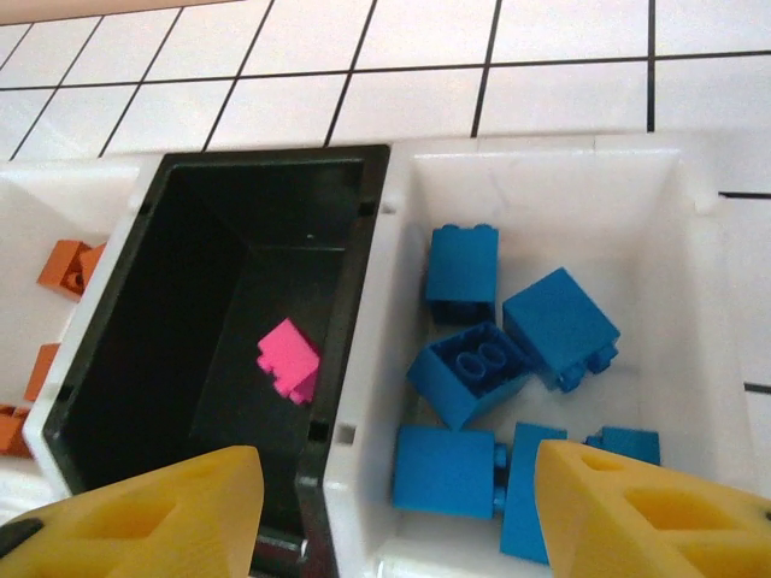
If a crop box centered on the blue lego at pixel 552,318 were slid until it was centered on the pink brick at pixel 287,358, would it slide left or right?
left
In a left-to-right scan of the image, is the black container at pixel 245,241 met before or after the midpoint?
before
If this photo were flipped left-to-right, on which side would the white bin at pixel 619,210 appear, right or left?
left
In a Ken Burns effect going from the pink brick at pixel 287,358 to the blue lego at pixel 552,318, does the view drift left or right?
right
